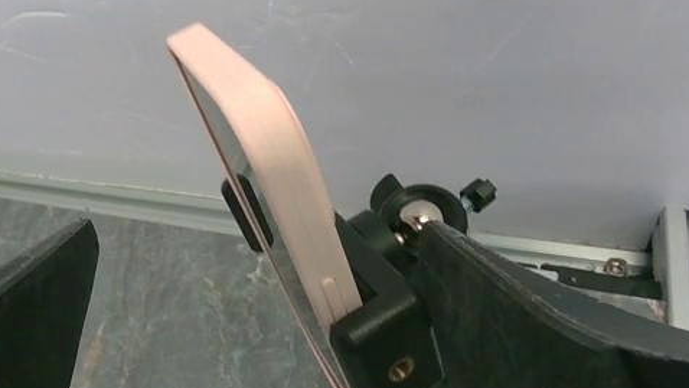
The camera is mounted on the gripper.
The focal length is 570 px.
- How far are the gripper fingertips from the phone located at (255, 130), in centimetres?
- 5.1 centimetres.
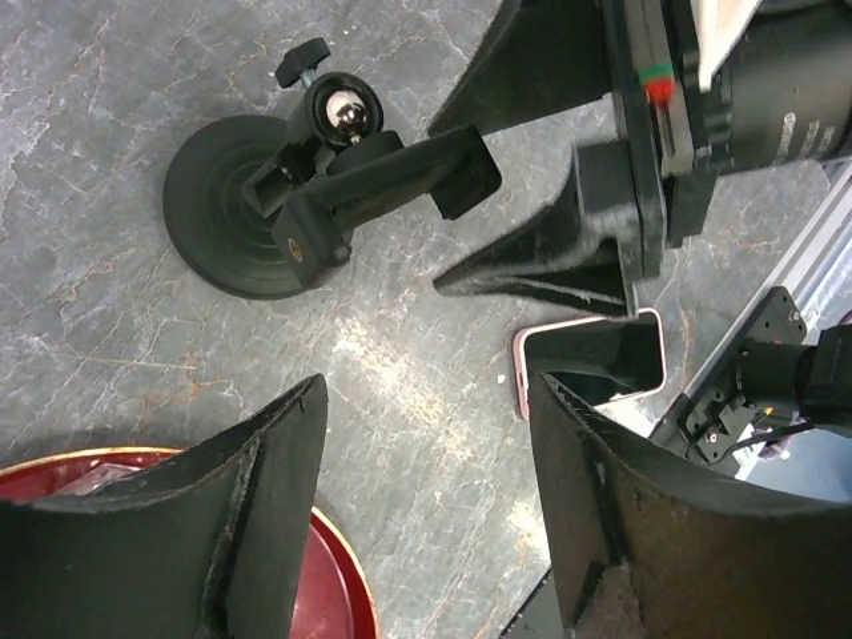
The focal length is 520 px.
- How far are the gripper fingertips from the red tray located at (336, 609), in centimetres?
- 26.5 centimetres.
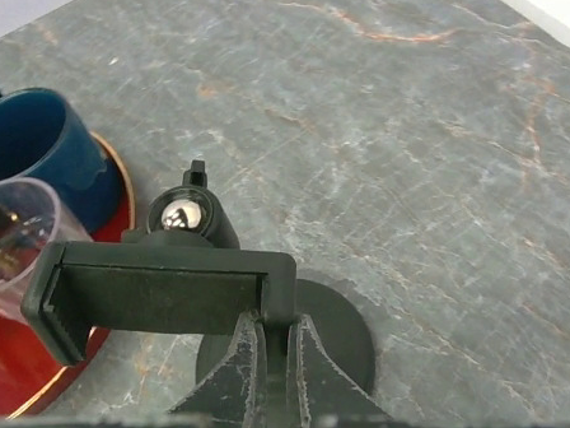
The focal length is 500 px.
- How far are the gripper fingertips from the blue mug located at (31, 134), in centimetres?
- 32.8 centimetres.
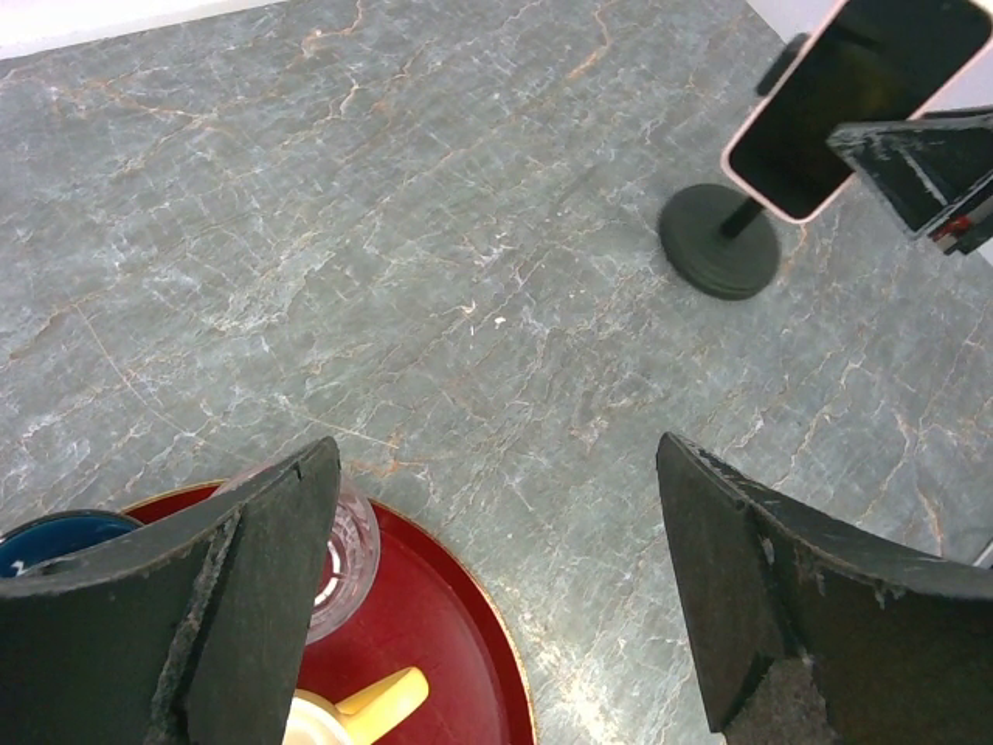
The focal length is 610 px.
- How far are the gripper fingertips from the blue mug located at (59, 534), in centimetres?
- 22.7 centimetres.
